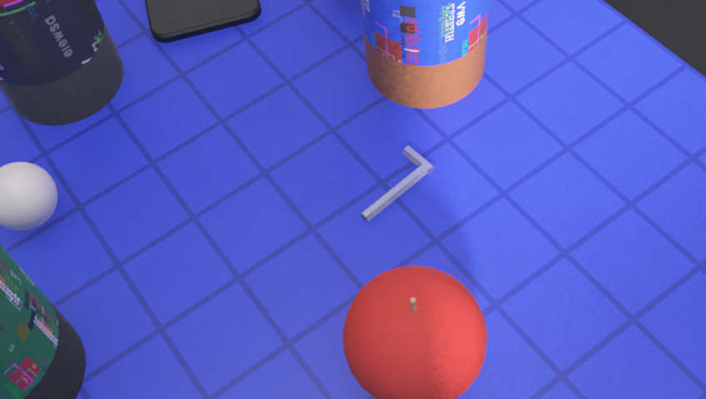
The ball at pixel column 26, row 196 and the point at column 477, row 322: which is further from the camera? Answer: ball at pixel column 26, row 196
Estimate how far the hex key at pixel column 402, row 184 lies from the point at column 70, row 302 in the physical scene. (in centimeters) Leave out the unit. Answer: 19.9
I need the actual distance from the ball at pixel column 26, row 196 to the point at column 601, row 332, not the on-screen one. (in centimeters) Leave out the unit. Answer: 32.1
